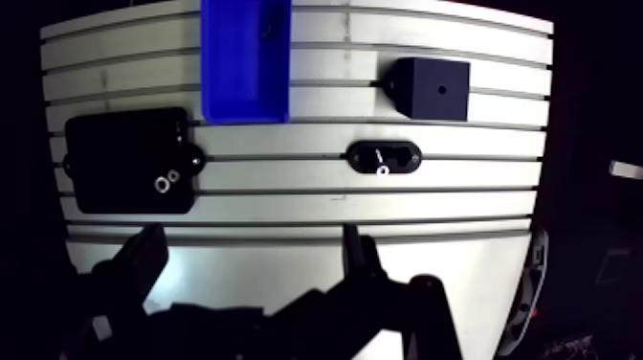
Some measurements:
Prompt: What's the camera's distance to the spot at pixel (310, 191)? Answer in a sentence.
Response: The estimated depth of the spot at pixel (310, 191) from the camera is 0.523 m.

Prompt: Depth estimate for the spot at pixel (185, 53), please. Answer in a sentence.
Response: The distance between the lens and the spot at pixel (185, 53) is 0.449 m.

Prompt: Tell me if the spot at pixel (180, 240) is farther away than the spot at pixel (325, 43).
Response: Yes

